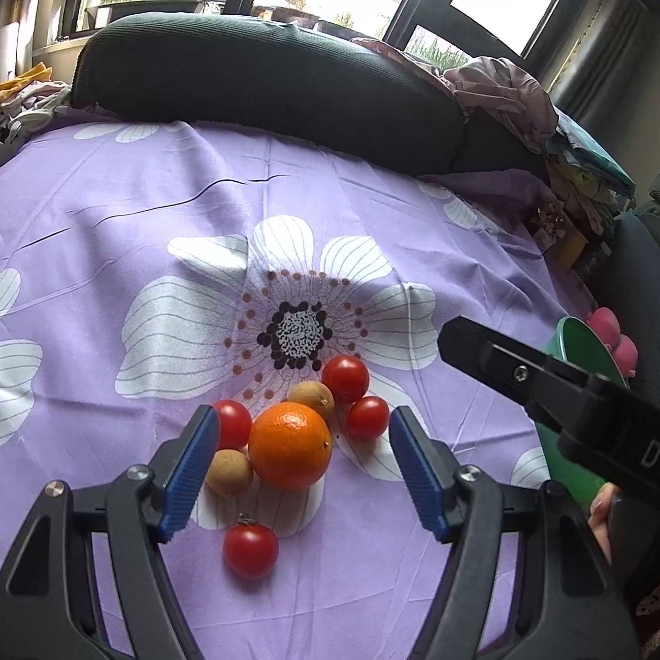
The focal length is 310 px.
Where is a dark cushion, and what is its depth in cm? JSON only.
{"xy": [325, 90], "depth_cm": 39.0}
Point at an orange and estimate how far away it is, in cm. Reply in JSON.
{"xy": [291, 440], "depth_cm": 13.5}
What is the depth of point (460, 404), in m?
0.21
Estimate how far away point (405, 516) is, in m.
0.16
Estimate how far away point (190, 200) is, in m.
0.26
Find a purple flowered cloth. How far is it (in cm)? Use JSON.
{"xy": [127, 278], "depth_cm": 17.7}
